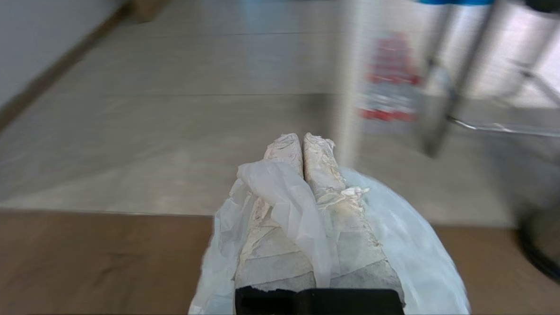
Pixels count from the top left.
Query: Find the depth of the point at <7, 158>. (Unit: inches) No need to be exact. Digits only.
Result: 43
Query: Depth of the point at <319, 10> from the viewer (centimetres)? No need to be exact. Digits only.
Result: 195
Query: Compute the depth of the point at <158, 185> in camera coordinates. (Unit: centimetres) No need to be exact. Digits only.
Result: 96
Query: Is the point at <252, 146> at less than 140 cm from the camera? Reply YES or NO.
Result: YES
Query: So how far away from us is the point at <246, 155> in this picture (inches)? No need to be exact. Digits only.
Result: 41
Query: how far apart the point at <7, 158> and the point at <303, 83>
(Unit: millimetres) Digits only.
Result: 1176
